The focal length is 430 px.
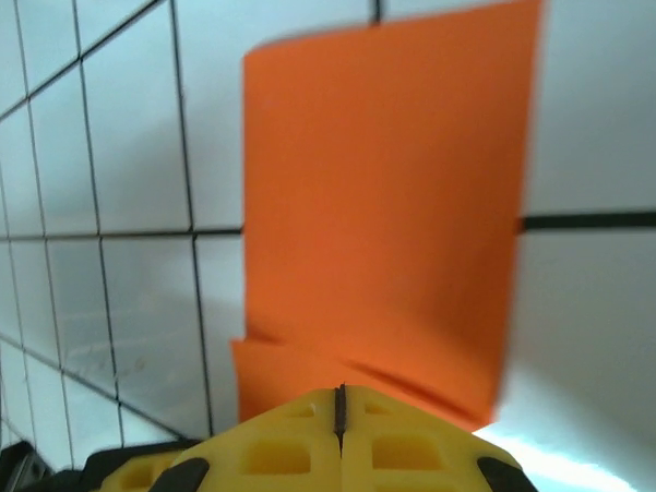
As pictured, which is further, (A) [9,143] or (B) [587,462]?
(A) [9,143]

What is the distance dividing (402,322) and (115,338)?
0.652 feet

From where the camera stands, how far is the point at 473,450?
0.06m

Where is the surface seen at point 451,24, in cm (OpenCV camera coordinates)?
(2.9, -5.3, 10.2)

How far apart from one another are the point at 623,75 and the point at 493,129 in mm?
26

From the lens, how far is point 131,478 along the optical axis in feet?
0.47

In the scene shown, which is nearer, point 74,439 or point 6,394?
point 74,439

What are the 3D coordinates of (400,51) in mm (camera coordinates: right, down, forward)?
(19, -50, 112)

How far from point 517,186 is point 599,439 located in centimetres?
5.7

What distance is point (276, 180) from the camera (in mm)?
147

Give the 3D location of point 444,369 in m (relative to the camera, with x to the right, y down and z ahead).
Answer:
(0.031, 0.032, 0.112)

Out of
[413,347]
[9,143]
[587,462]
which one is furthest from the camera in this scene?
[9,143]

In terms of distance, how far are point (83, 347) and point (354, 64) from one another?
0.27m

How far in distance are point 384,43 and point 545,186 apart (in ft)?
0.18

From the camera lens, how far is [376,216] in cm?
12.2

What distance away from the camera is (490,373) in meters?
0.10

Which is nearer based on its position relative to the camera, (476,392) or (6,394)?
(476,392)

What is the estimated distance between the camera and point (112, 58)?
217 mm

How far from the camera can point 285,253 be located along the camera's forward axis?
14.8 centimetres

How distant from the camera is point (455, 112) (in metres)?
0.10

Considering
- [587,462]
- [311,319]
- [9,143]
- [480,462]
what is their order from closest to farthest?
1. [480,462]
2. [587,462]
3. [311,319]
4. [9,143]

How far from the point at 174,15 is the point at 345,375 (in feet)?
0.52

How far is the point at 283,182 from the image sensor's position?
0.14m
